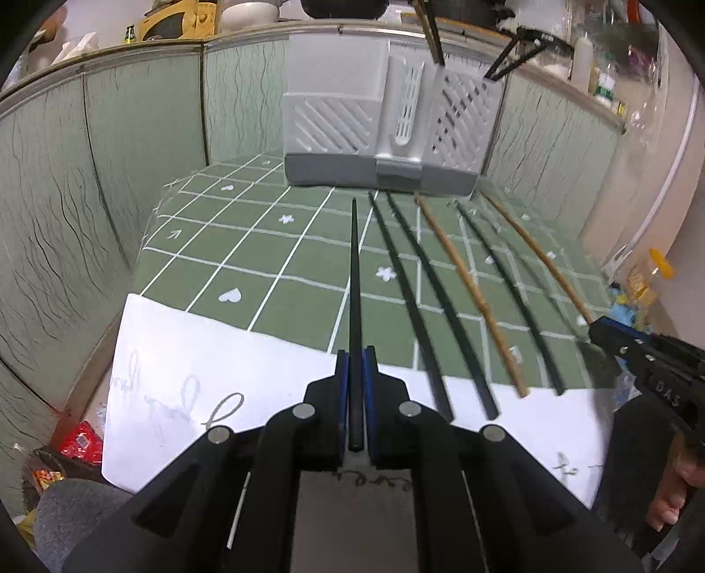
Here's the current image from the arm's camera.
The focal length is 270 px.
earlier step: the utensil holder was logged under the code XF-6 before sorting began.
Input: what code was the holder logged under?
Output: XF-6
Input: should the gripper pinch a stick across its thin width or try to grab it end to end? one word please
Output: across
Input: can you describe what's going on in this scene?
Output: several thin sticks, some dark and some light brown, are laid out on a table covered with a green and white patterned cloth. a white and grey slotted holder stands at the back, and pots and other kitchen items sit on a ledge behind it. a black gripper reaches in from the bottom, and another one is partly visible on the right.
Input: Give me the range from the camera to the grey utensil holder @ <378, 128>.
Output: About 25.3 cm.
